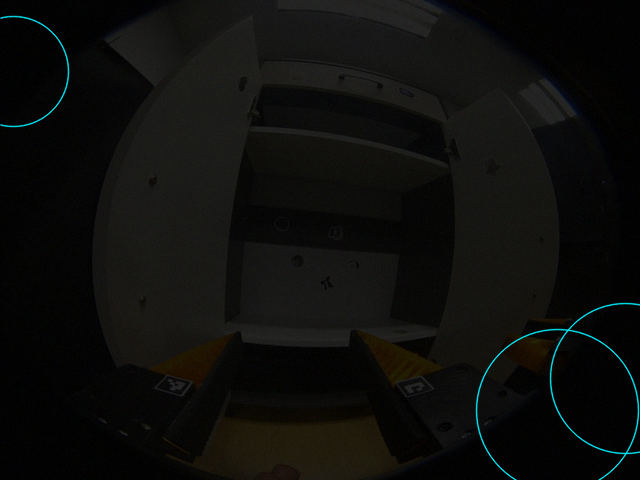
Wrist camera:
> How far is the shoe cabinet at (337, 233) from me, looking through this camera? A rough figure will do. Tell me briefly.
61 cm.
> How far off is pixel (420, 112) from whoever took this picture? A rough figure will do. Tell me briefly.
It's roughly 37 cm from the lens.
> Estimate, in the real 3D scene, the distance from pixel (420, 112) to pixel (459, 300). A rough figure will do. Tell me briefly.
Estimated: 47 cm.
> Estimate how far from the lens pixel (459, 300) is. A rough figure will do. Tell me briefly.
35 cm.
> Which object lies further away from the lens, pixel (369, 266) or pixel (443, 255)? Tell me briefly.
Pixel (369, 266) is farther.
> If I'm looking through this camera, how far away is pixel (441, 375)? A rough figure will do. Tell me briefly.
Maybe 7 cm.
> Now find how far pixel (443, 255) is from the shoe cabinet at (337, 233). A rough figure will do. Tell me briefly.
About 30 cm.
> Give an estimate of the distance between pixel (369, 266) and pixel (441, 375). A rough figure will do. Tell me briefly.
They're about 57 cm apart.
